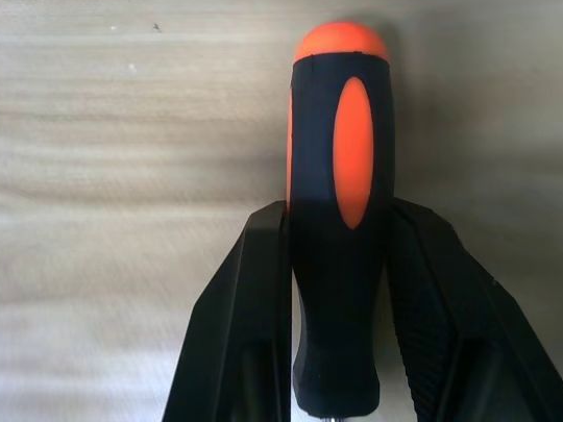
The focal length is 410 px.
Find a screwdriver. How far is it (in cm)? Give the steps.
Position in the image: (341, 104)
Edges: (290, 221), (388, 221)
Apparent size = 388 − 290 = 98 px
True size ≈ 2.1 cm
Distance = focal length × true size ÷ apparent size = 410 × 2.1 ÷ 98 = 8.8 cm
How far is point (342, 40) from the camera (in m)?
0.09
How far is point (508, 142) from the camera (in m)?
0.11
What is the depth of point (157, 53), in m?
0.12
